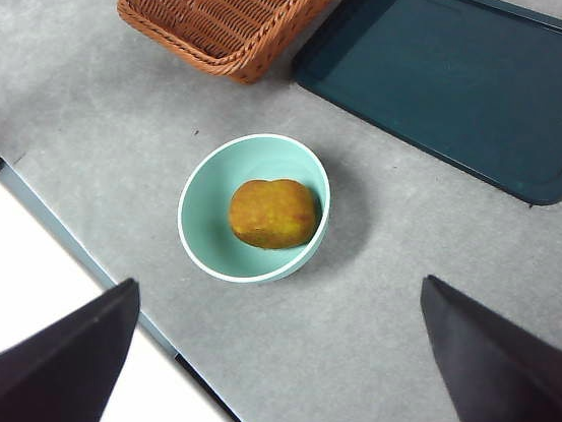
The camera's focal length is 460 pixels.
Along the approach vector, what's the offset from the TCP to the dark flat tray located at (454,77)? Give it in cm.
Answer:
The dark flat tray located at (454,77) is 30.0 centimeters ahead.
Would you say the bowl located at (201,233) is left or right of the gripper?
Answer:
That's left.
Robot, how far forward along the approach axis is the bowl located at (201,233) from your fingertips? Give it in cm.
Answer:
21.7 centimeters more.
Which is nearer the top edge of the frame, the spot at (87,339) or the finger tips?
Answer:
The finger tips are closer to the top edge than the spot at (87,339).
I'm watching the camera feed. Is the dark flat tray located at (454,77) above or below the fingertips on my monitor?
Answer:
The dark flat tray located at (454,77) appears above the fingertips in the camera image.
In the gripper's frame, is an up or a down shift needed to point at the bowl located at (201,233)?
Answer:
In the gripper's own frame, pointing straight at the bowl located at (201,233) requires the gripper to move down.
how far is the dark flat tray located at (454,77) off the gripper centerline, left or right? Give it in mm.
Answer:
Roughly 151 millimeters to the right for the dark flat tray located at (454,77).
